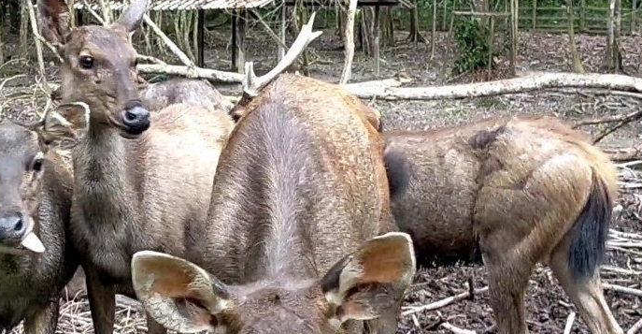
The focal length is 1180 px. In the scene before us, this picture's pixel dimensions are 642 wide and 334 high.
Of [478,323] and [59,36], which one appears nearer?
[59,36]

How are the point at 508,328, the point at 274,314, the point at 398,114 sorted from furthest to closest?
the point at 398,114 → the point at 508,328 → the point at 274,314

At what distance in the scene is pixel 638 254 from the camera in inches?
320

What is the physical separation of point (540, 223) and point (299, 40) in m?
2.74

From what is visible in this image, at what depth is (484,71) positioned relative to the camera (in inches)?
737

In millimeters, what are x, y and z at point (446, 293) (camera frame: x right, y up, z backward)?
(841, -851, -8057)

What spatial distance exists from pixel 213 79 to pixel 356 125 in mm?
5049

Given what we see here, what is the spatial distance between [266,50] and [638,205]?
16.9 m

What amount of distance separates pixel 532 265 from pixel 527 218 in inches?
10.0

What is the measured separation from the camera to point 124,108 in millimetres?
5573

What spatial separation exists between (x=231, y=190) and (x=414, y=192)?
8.34 ft

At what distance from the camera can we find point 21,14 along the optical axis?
23183mm

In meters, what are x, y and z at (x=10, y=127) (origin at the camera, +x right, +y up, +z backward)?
(-1.43, 0.18, -5.35)

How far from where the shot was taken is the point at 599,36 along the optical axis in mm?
26724

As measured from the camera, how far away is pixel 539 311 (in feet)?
25.3

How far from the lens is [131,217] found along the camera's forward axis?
5.73 metres

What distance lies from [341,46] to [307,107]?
21.1 metres

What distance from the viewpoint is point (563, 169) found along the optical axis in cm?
640

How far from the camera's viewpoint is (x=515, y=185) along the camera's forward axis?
6.54 m

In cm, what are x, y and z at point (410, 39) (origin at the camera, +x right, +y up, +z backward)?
(204, 291, -2713)

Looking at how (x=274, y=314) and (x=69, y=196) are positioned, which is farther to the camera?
(x=69, y=196)

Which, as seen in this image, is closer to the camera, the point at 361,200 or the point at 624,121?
the point at 361,200

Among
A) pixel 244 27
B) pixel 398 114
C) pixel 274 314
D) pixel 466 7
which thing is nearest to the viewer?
pixel 274 314
